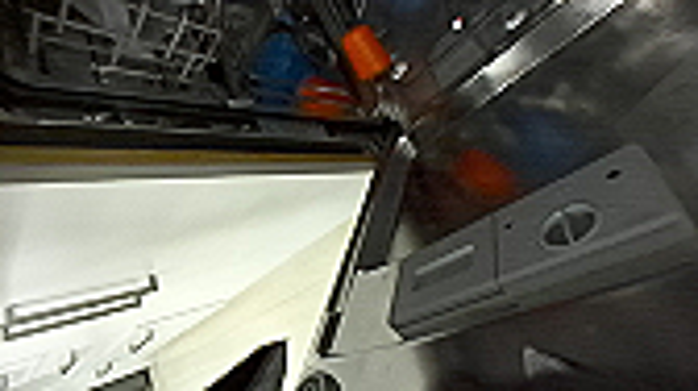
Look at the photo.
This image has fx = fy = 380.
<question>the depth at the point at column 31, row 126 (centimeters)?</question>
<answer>35.4 cm</answer>
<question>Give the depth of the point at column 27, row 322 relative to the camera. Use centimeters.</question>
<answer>60.3 cm</answer>
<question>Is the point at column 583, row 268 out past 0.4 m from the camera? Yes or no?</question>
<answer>no</answer>
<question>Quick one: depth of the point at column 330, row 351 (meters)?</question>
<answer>0.349 m</answer>
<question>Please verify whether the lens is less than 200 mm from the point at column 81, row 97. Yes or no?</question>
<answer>no</answer>
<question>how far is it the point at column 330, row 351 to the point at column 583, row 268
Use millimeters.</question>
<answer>231 mm</answer>
